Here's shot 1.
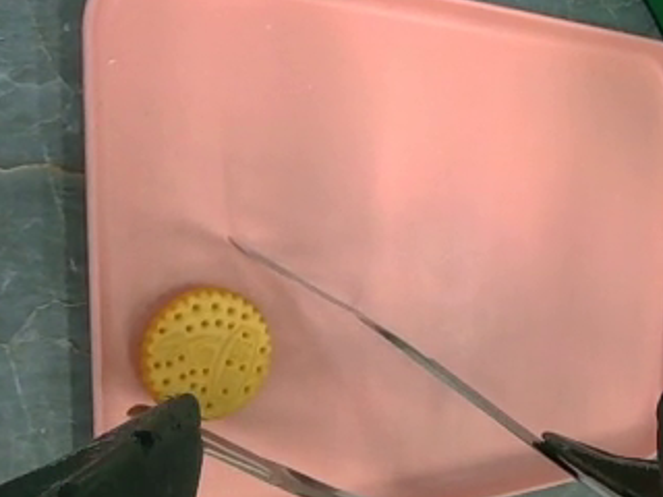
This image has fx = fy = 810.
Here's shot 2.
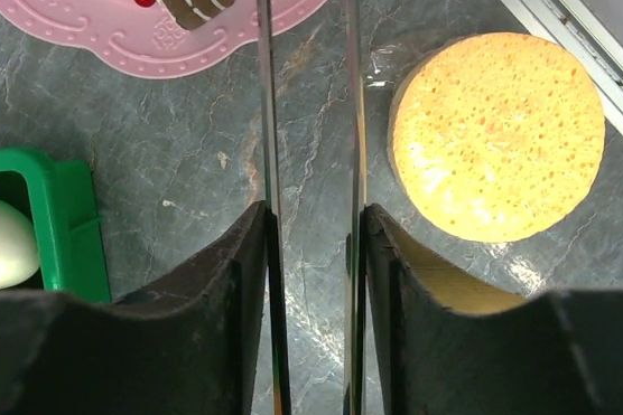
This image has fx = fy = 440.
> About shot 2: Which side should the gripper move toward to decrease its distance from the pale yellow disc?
right
